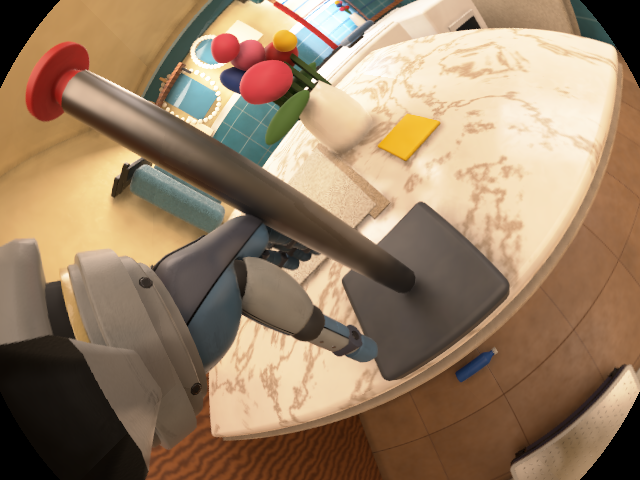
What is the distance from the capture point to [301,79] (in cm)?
43.4

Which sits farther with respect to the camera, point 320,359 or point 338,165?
point 338,165

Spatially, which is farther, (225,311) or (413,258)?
(413,258)

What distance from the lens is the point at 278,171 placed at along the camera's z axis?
0.960 metres

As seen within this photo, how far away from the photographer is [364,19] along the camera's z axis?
4.846ft

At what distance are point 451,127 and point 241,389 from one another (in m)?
0.741

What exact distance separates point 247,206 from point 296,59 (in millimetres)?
522

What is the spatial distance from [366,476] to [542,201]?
1.370m

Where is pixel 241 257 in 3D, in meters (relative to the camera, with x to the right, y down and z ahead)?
(-0.032, 0.007, 0.084)

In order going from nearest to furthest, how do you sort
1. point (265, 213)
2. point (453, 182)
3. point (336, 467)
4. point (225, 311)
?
point (225, 311), point (265, 213), point (453, 182), point (336, 467)

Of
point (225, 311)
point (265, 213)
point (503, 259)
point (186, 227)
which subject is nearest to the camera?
point (225, 311)

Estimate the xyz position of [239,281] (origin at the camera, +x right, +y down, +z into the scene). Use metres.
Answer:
(-0.030, 0.015, 0.074)

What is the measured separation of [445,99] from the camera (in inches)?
12.61

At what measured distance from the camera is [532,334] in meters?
0.533

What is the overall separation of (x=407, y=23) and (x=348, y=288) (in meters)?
1.909

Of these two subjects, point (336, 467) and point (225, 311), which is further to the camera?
point (336, 467)

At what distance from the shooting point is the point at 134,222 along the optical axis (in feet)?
3.204

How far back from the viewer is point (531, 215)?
0.153 m

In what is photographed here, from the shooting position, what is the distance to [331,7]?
1339mm

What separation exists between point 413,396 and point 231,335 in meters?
1.213

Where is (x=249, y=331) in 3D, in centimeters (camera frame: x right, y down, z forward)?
(-19.1, 24.7, 52.0)

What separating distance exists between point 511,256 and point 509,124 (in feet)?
0.694

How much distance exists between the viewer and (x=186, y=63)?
1.415 metres
